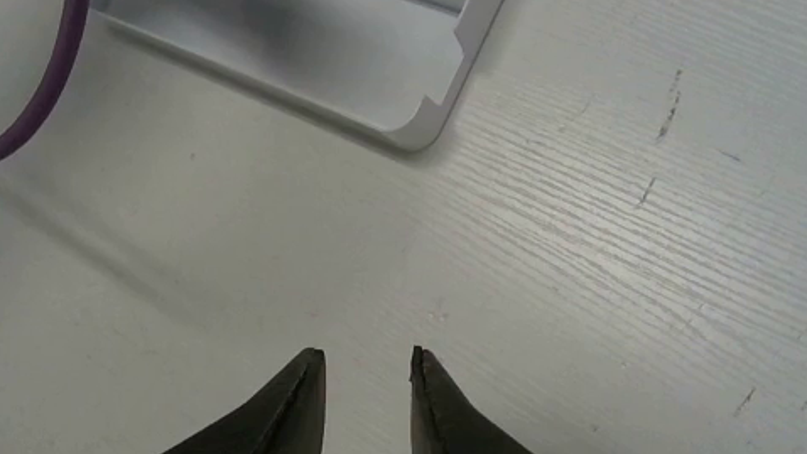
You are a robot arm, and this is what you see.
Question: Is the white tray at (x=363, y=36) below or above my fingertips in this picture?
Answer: above

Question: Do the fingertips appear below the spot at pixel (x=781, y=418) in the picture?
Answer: no

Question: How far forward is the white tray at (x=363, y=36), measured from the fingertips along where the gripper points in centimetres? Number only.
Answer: 26.1

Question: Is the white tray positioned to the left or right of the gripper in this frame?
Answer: left

